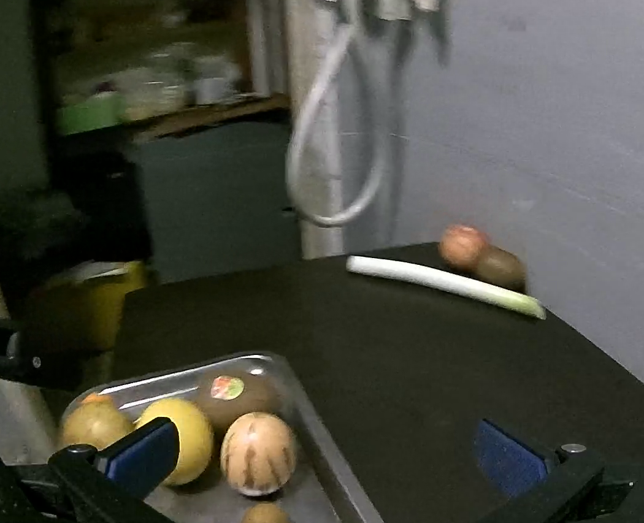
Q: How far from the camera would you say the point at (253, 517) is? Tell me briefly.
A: The camera is separated from the point at (253, 517) by 23.4 cm.
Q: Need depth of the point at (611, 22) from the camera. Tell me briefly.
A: Seen from the camera, the point at (611, 22) lies at a depth of 32.0 cm.
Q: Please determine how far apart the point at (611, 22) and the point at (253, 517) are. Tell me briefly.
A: The real-world distance between the point at (611, 22) and the point at (253, 517) is approximately 48.8 cm.
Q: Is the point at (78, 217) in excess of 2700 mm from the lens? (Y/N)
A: N.
